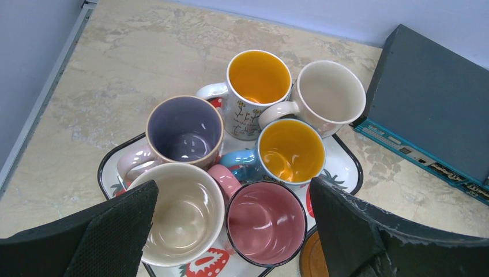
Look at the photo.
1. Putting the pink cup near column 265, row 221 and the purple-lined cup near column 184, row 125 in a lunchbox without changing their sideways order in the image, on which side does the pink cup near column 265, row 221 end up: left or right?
Right
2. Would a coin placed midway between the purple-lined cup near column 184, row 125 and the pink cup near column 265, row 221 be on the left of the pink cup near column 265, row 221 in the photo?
Yes
